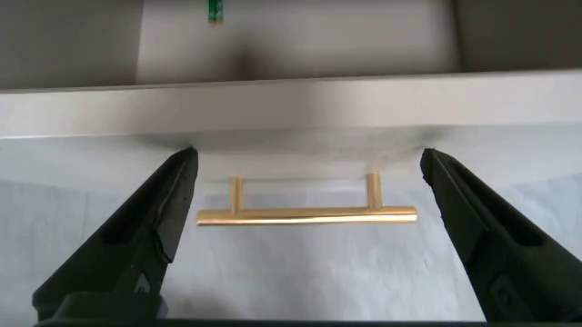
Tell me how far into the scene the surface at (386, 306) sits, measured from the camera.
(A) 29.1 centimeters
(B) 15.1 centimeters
A
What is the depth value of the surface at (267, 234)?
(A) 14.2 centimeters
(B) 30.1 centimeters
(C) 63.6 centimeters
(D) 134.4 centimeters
B
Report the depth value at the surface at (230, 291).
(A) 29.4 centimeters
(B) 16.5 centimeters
A
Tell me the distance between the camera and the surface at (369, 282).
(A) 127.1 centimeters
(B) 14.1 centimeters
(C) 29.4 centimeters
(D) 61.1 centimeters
C
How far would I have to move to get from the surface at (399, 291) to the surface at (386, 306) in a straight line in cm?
2.0 centimeters.
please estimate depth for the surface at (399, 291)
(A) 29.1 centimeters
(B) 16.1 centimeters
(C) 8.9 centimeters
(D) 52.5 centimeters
A
